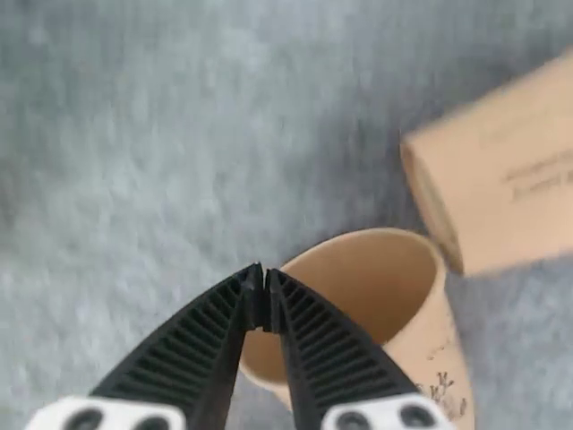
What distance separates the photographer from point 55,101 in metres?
0.160

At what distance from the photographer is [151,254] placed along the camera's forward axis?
17.3cm

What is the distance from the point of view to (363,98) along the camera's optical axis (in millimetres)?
165

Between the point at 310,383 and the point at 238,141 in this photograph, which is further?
the point at 238,141

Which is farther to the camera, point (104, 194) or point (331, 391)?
point (104, 194)

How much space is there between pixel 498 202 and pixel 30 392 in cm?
20.9

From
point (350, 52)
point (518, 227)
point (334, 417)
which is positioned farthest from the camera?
point (350, 52)

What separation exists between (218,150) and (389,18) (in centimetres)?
8.7

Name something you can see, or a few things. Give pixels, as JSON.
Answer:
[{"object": "paper cup", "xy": [376, 295]}]

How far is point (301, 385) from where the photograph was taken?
0.086m

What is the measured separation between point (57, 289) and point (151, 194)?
0.193ft

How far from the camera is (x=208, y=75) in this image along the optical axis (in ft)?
0.529

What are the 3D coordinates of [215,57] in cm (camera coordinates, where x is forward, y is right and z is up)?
(16.0, -3.2, 6.2)

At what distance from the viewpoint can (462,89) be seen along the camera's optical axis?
0.543 ft

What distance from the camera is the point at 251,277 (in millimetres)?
123

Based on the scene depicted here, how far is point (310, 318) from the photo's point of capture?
0.108 meters

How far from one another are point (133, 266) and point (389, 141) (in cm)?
12.1

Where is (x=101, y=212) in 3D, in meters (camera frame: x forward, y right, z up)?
(0.169, -0.081, 0.001)
